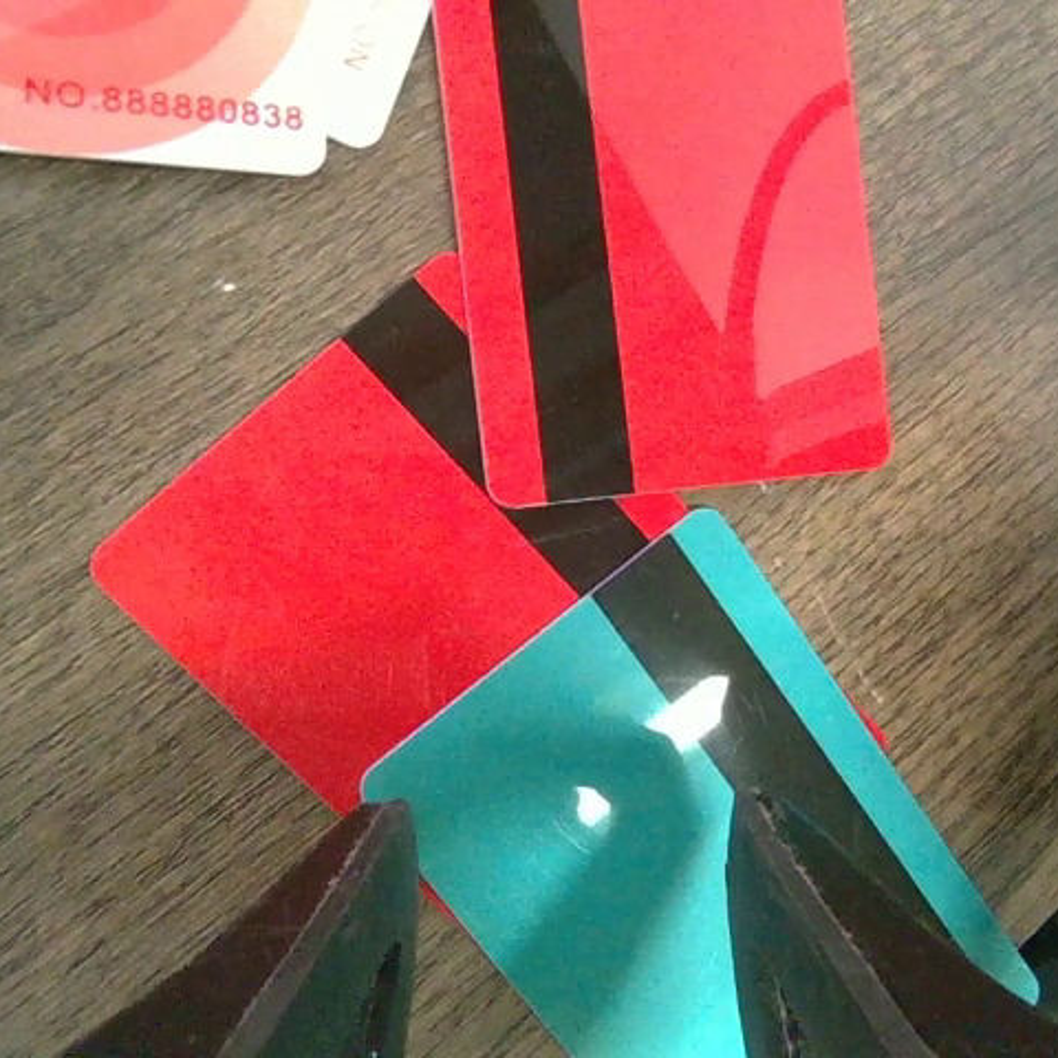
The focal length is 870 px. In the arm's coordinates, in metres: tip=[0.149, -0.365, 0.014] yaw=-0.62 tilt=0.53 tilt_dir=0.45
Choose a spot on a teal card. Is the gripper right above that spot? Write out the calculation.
Teal card: pixel (516, 860)
Where the gripper would land: (559, 833)
Gap right in the image ≈ -0.005 m
Gap up in the image ≈ -0.003 m
Image right, in the arm's axes = (cos(yaw), sin(yaw)) = (cos(-0.62), sin(-0.62)) = (0.814, -0.581)
Image up, in the arm's axes = (-sin(yaw), cos(yaw)) = (0.581, 0.814)
Move = gap right × image right + gap up × image up = -0.005 × (0.814, -0.581) + (-0.003) × (0.581, 0.814) = (-0.006, 0.000) m
Target = tip + move = (0.149, -0.365) + (-0.006, 0.000) = (0.143, -0.365) m
Length of the move = √((-0.006)² + 0.000²) = 0.006 m
Lined up (within 0.02 m)? 0.006 < 0.02, so yes
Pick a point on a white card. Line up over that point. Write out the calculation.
White card: pixel (98, 67)
Where the gripper would land: (559, 833)
Gap right in the image ≈ -0.049 m
Gap up in the image ≈ 0.084 m
Image right, in the arm's axes = (cos(yaw), sin(yaw)) = (cos(-0.62), sin(-0.62)) = (0.814, -0.581)
Image up, in the arm's axes = (-sin(yaw), cos(yaw)) = (0.581, 0.814)
Move = gap right × image right + gap up × image up = -0.049 × (0.814, -0.581) + 0.084 × (0.581, 0.814) = (0.009, 0.097) m
Target = tip + move = (0.149, -0.365) + (0.009, 0.097) = (0.158, -0.268) m
Length of the move = √(0.009² + 0.097²) = 0.097 m
Lined up to begin with (within 0.02 m)? 0.097 ≥ 0.02, so no
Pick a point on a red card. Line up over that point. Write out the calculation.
Red card: pixel (274, 585)
Where the gripper would land: (559, 833)
Gap right in the image ≈ -0.032 m
Gap up in the image ≈ 0.030 m
Image right, in the arm's axes = (cos(yaw), sin(yaw)) = (cos(-0.62), sin(-0.62)) = (0.814, -0.581)
Image up, in the arm's axes = (-sin(yaw), cos(yaw)) = (0.581, 0.814)
Move = gap right × image right + gap up × image up = -0.032 × (0.814, -0.581) + 0.030 × (0.581, 0.814) = (-0.009, 0.043) m
Target = tip + move = (0.149, -0.365) + (-0.009, 0.043) = (0.140, -0.322) m
Length of the move = √((-0.009)² + 0.043²) = 0.044 m
Lined up to begin with (within 0.02 m)? 0.044 ≥ 0.02, so no
